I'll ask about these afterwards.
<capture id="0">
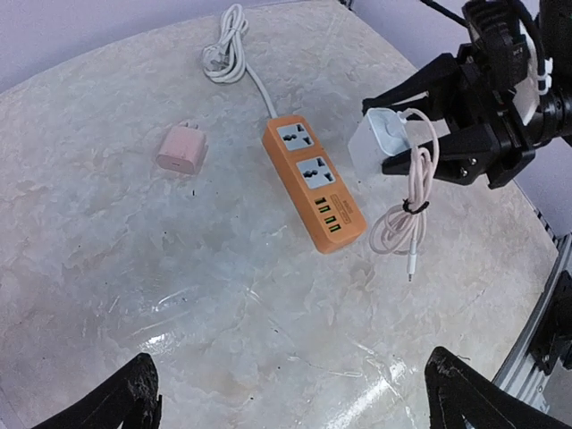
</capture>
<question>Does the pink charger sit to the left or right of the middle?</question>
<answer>left</answer>
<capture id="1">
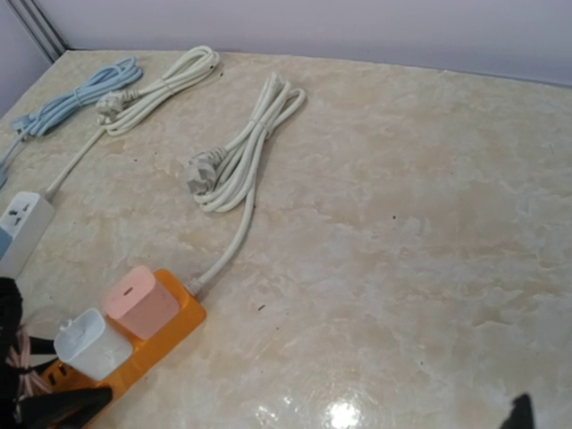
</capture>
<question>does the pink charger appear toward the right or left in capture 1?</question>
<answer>left</answer>
